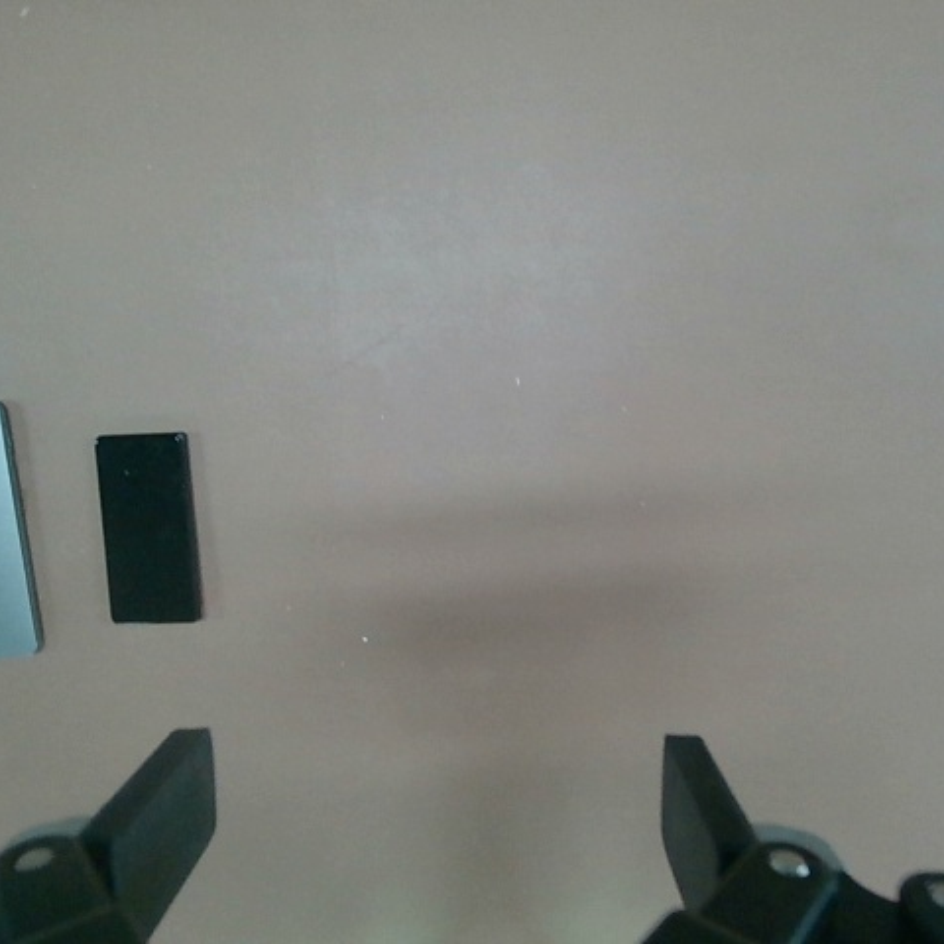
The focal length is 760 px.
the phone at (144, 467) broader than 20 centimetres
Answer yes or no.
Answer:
No.
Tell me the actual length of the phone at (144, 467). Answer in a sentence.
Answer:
The estimated length of the phone at (144, 467) is 15.5 centimetres.
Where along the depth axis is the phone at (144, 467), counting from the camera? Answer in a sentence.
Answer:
Measured from the camera, the phone at (144, 467) is 61.3 centimetres away.
